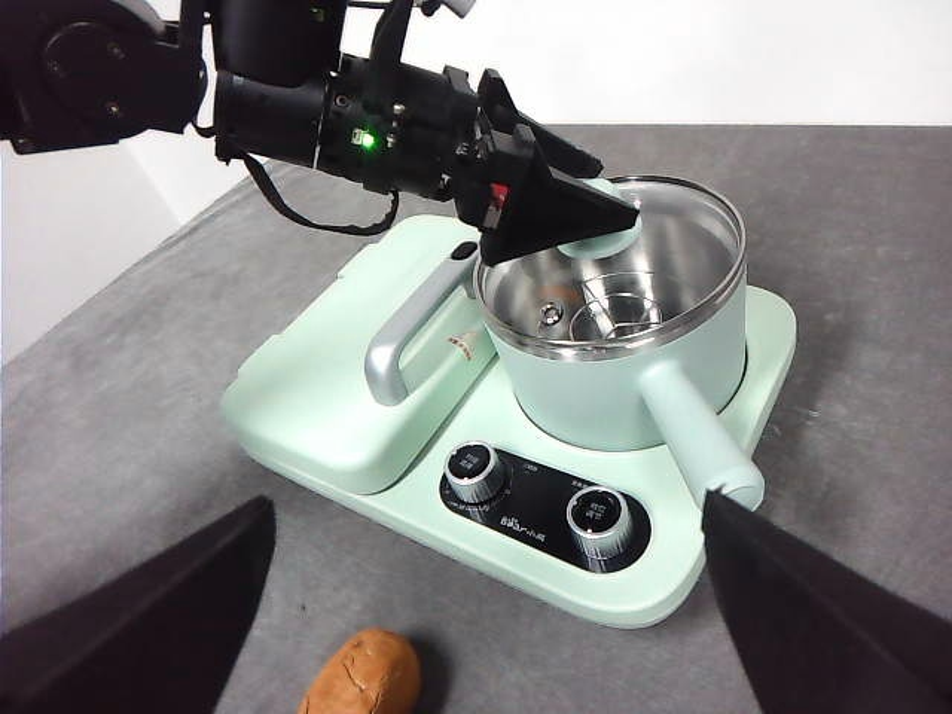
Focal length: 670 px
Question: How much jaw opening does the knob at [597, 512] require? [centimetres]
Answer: 3.0 centimetres

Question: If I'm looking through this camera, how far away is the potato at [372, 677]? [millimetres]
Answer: 356 millimetres

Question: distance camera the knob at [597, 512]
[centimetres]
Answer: 35.8 centimetres

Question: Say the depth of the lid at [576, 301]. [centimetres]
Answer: 40.9 centimetres

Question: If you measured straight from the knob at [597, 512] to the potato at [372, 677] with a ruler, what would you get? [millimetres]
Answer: 147 millimetres

